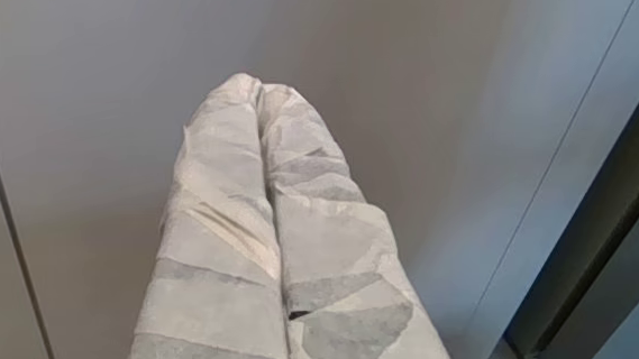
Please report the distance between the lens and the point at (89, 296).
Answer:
about 581 mm
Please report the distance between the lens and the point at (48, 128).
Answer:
about 435 mm
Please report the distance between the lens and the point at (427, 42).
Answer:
about 517 mm
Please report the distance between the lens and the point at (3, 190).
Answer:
about 459 mm
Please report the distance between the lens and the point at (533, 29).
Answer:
about 559 mm
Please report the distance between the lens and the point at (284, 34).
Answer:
about 455 mm
